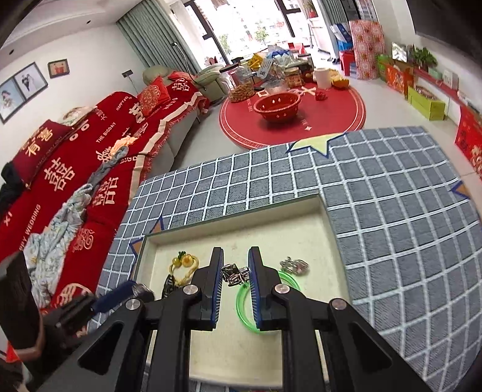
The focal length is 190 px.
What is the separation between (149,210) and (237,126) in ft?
1.696

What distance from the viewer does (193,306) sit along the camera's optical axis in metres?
0.066

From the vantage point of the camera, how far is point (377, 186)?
0.226m

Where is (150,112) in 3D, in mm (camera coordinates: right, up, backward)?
(-967, 911, -1751)

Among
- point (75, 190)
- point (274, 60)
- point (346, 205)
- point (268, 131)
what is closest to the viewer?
point (346, 205)

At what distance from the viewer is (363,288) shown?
0.515 feet

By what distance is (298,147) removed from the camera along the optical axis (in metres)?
0.344

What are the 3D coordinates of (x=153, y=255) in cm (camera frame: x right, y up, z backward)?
(-15.4, -10.4, -30.0)

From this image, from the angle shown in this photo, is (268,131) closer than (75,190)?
Yes

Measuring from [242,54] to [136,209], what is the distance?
14.413 ft

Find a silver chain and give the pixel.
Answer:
(235, 274)

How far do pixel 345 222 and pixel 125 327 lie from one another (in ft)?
0.809

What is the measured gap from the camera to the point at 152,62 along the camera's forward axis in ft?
7.734

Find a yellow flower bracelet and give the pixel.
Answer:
[184, 264]

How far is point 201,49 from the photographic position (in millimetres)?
2983

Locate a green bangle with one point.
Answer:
[241, 303]

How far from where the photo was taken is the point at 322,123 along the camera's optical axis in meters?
0.561

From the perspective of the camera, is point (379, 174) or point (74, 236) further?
point (74, 236)

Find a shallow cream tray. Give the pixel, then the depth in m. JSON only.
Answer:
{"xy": [240, 223], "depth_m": 0.260}

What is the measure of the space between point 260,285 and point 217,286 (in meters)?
0.020

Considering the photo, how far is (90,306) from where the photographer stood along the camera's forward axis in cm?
12.7
